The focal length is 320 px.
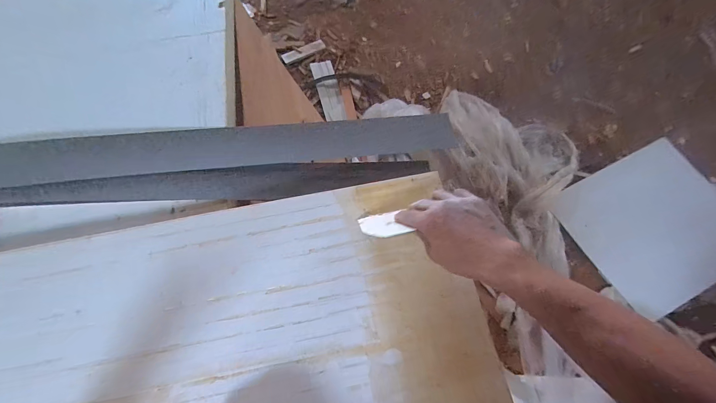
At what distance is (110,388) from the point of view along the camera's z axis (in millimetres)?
451

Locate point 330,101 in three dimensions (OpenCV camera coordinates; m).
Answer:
(-0.134, -0.491, 1.594)

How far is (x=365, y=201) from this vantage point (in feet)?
1.776

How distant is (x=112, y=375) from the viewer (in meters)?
0.460

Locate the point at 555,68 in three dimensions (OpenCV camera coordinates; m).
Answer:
(0.988, -0.665, 1.623)

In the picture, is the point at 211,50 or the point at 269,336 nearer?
the point at 269,336

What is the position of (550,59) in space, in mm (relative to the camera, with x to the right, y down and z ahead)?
(991, -728, 1663)

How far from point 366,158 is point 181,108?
0.400 m

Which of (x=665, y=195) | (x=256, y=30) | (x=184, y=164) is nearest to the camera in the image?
(x=184, y=164)

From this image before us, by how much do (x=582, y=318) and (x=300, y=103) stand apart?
3.614ft

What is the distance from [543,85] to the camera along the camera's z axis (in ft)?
5.274

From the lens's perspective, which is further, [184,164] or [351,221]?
[184,164]

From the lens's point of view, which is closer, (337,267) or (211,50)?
(337,267)

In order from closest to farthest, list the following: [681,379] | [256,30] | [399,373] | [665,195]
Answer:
1. [681,379]
2. [399,373]
3. [256,30]
4. [665,195]

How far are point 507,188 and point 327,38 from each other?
1.201m

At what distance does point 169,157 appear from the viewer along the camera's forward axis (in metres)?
0.598

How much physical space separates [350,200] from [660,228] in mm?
1732

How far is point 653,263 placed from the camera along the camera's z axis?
155.2 centimetres

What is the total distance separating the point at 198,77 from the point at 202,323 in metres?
0.519

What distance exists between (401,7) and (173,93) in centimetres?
164.6

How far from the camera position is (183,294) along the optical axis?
0.496 meters

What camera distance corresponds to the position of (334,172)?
716 mm

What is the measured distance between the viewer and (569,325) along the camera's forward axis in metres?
0.318
